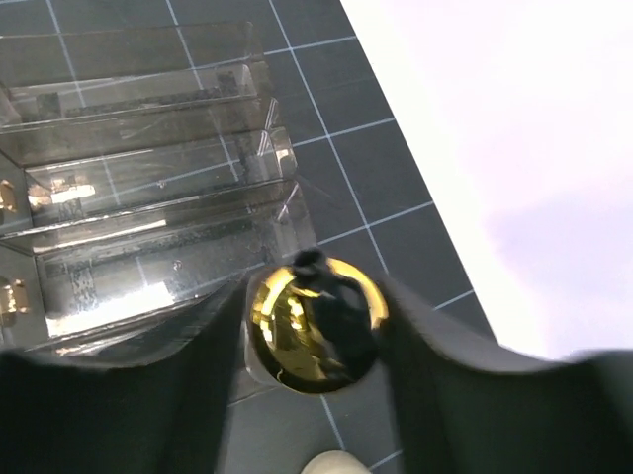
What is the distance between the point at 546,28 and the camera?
27.1 cm

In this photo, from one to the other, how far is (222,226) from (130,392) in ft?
1.023

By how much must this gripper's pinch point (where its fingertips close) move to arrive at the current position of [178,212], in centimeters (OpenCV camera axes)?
(-11.5, -3.8, 17.7)

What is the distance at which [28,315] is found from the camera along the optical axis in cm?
28.8

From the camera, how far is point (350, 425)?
35.1cm

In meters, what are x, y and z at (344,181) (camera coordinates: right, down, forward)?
(0.028, -0.058, 0.404)

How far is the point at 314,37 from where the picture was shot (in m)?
0.434

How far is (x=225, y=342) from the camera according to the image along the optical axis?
116mm

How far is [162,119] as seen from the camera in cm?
32.4

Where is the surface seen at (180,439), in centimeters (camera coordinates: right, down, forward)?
(-2.9, 4.2, 8.0)

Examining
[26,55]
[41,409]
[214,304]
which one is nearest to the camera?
[41,409]

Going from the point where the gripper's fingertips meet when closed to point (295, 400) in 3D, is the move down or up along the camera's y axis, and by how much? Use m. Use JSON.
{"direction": "down", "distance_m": 0.128}

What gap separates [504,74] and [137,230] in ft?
1.105

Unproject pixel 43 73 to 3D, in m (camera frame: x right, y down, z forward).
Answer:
(-0.253, -0.150, 0.353)

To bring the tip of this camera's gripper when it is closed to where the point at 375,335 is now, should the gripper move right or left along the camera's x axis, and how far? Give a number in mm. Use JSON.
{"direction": "right", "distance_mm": 23}

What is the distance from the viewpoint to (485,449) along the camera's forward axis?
0.204 feet

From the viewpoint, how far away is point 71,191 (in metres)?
0.338

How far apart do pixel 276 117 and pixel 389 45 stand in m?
0.162

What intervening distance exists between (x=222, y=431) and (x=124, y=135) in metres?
0.296

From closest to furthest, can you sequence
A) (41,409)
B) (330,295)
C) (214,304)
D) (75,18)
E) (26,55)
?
(41,409) → (214,304) → (330,295) → (26,55) → (75,18)

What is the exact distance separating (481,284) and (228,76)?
0.344m

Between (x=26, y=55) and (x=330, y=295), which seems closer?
(x=330, y=295)

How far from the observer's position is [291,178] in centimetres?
35.1

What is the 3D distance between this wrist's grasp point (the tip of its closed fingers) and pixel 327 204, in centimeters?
24.9

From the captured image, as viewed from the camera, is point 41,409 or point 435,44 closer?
point 41,409

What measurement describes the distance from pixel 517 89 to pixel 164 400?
33.5 centimetres
